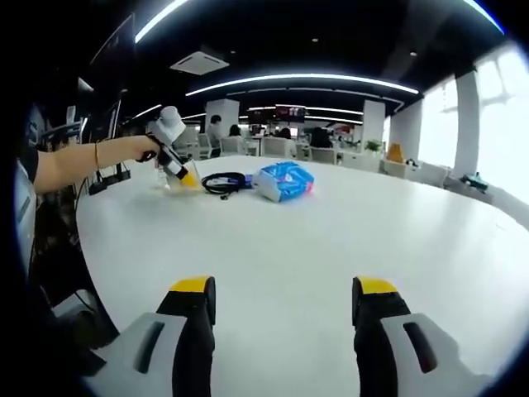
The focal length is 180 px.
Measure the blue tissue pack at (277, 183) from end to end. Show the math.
Real size ≈ 15.2 cm
Endpoints: (256, 189), (310, 174)
Size in the image = sqrt((310 - 256)^2 + (189 - 174)^2) = 56 px
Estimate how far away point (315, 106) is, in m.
4.963
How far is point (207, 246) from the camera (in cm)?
23.6
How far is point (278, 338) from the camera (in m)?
0.114
